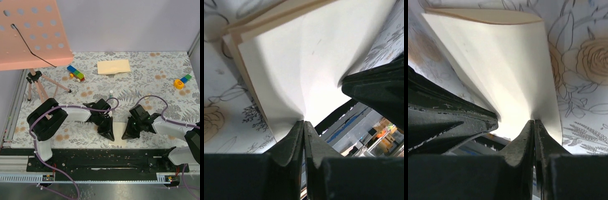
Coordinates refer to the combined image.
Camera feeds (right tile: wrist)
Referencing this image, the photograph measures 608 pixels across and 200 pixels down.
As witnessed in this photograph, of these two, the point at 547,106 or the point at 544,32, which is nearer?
the point at 544,32

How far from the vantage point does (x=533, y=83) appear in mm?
116

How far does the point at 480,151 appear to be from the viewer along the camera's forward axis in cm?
31.0

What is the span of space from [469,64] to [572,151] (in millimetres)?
110

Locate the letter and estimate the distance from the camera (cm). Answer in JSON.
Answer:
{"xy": [507, 62], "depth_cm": 11.6}

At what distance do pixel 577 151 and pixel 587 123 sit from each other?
0.139 feet

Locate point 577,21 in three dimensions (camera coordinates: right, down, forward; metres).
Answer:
(0.030, -0.034, 0.075)

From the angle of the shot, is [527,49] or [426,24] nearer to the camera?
[527,49]

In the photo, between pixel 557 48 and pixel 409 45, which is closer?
pixel 557 48

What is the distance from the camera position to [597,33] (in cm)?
7.3

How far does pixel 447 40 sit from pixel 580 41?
0.100 meters

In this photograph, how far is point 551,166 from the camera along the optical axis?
33 mm

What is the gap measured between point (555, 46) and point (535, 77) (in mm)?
27

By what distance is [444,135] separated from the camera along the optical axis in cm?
16.2

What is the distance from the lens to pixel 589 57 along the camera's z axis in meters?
0.082

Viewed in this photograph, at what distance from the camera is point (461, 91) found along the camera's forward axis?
19.2 centimetres

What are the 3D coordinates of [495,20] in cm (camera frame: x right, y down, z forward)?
(-0.6, -4.2, 9.8)

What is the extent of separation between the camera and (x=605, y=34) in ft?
0.232
